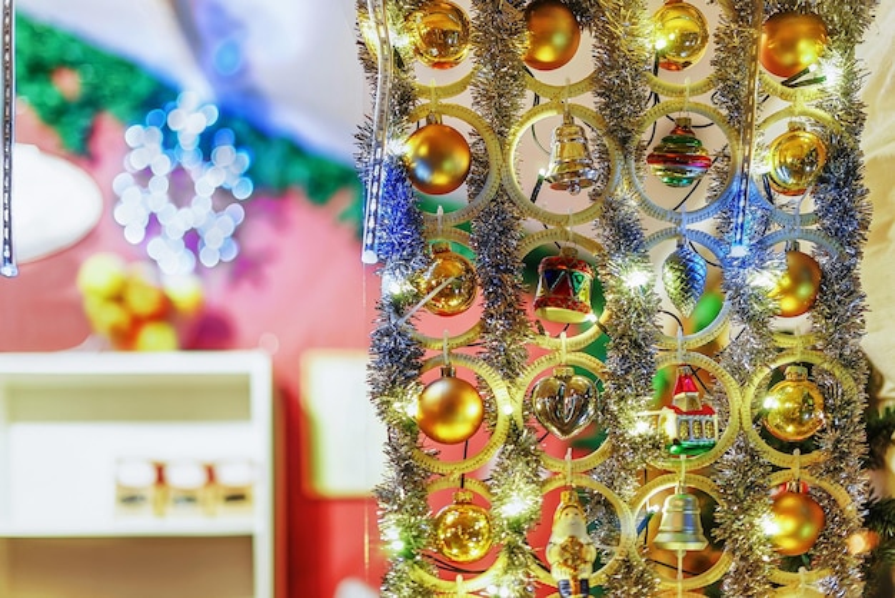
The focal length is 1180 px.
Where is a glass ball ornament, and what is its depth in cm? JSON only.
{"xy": [436, 158], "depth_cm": 104.9}
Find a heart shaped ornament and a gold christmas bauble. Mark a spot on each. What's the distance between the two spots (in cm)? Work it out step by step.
Heart shaped ornament: at (564, 402), depth ≈ 106.1 cm
Gold christmas bauble: at (449, 409), depth ≈ 104.5 cm
Offset in the image plane ≈ 10.3 cm
Depth offset = 106.1 − 104.5 = 1.6 cm
Total distance = √(offset in the image plane² + depth offset²) = √(10.3² + 1.6²) = 10.4 cm
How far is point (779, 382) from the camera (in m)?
1.130
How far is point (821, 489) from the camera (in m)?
1.135
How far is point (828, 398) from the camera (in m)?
1.139
